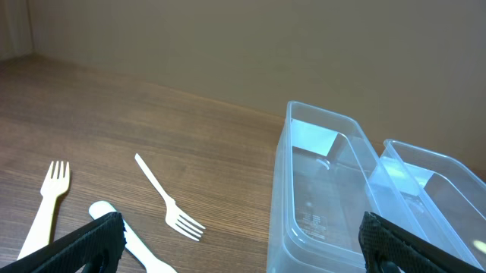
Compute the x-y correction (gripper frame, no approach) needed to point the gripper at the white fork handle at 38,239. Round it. Move the gripper 19 centimetres to the left and 12 centimetres down.
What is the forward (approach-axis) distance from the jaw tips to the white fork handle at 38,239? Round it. 9 centimetres ahead.
